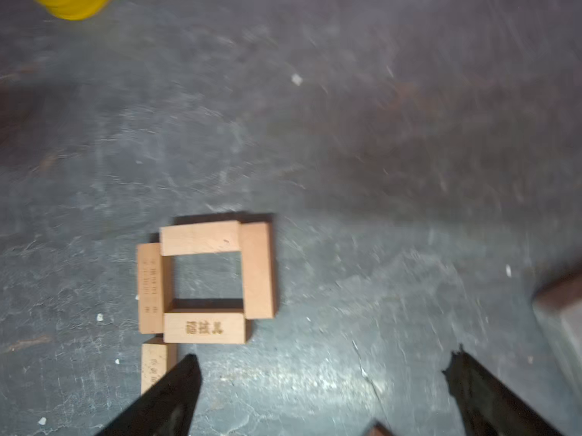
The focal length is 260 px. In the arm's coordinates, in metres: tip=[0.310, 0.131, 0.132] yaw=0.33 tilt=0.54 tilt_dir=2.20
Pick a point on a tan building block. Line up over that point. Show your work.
Tan building block: pixel (190, 326)
Where the gripper would land: (351, 298)
Error right in the image ≈ -0.137 m
Error up in the image ≈ -0.025 m
Image right, in the arm's axes = (cos(yaw), sin(yaw)) = (cos(0.33), sin(0.33)) = (0.946, 0.324)
Image up, in the arm's axes = (-sin(yaw), cos(yaw)) = (-0.324, 0.946)
Move = error right · image right + error up · image up = -0.137 · (0.946, 0.324) + (-0.025) · (-0.324, 0.946) = (-0.122, -0.068) m
New position = tip + move = (0.310, 0.131) + (-0.122, -0.068) = (0.188, 0.063) m
Length of the move = √((-0.122)² + (-0.068)²) = 0.140 m
Lined up to begin with (within 0.02 m)? 0.140 ≥ 0.02, so no
